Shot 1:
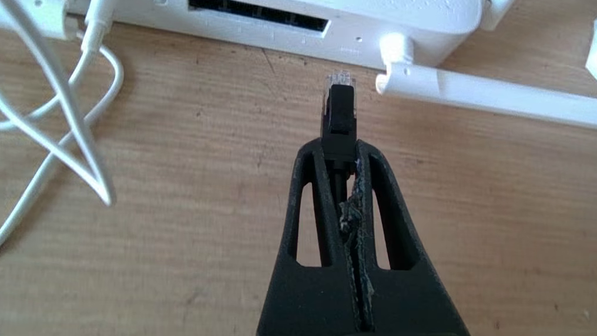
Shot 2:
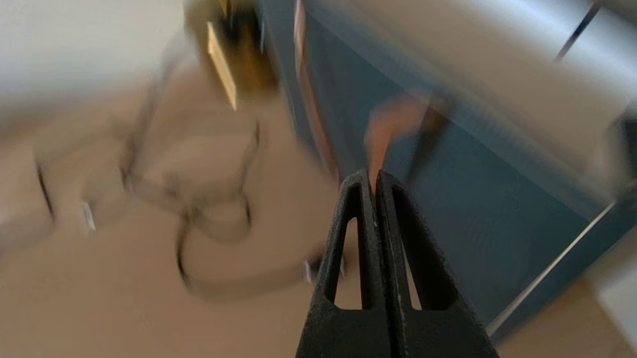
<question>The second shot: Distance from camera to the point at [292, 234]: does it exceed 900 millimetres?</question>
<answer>no</answer>
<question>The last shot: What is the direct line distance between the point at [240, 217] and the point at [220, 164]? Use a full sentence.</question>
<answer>A straight line from the point at [240, 217] to the point at [220, 164] would be 75 millimetres long.</answer>
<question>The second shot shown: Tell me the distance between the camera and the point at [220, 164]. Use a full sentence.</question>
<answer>Looking through the camera, the point at [220, 164] is about 489 millimetres away.</answer>
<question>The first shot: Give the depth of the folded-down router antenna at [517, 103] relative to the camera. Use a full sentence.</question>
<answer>The range from the camera to the folded-down router antenna at [517, 103] is 172 millimetres.</answer>
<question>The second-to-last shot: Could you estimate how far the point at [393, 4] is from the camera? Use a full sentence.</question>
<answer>The point at [393, 4] lies at roughly 156 millimetres from the camera.</answer>
